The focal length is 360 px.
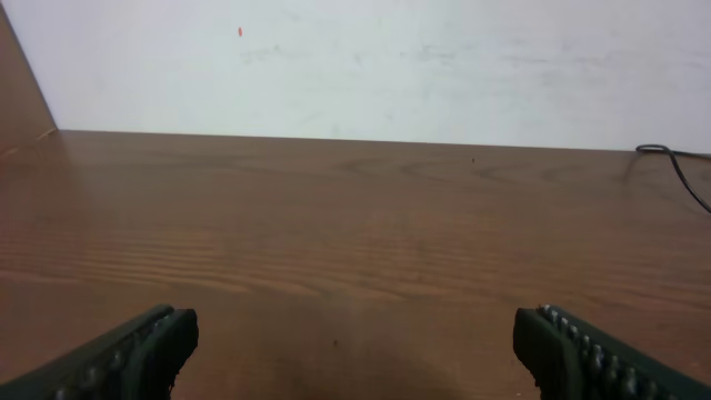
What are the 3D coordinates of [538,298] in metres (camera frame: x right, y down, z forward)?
(0.162, 0.088, 0.323)

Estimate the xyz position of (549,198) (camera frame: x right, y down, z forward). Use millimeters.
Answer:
(249, -3, 469)

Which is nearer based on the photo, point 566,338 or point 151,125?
point 566,338

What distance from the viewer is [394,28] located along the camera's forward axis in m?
0.524

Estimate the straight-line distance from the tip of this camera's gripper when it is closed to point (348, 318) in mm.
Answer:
215

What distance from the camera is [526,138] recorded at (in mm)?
599

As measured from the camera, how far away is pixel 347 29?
52.8 cm

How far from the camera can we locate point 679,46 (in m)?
0.518

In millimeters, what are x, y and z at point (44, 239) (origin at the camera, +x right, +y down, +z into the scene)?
(-334, 42, 380)

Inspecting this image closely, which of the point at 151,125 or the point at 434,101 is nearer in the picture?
the point at 434,101

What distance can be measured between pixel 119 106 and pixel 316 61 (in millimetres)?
346

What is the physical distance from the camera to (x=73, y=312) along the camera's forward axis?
0.298 m

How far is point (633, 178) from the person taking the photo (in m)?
0.521

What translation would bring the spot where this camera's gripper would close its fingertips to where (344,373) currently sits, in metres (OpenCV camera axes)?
(-0.009, 0.091, 0.163)

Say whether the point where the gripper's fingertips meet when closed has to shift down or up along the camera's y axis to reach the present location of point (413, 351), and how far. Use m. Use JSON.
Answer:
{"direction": "down", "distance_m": 0.082}

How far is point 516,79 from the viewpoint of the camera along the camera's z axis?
552mm

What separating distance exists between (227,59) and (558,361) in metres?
0.595

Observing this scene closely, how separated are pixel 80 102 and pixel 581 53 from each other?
2.644 feet

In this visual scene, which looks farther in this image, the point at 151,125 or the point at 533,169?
the point at 151,125

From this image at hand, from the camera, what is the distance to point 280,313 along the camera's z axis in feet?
0.993

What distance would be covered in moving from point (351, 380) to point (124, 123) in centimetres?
60.1

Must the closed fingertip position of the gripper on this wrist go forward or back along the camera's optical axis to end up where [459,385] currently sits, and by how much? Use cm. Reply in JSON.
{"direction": "forward", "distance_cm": 15.7}

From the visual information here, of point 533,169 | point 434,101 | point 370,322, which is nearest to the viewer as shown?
point 370,322

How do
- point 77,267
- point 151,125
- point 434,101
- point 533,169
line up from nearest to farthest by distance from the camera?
point 77,267 < point 533,169 < point 434,101 < point 151,125

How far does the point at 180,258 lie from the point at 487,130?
0.489 meters

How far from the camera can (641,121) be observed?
57.6 centimetres

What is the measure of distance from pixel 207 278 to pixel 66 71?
496mm
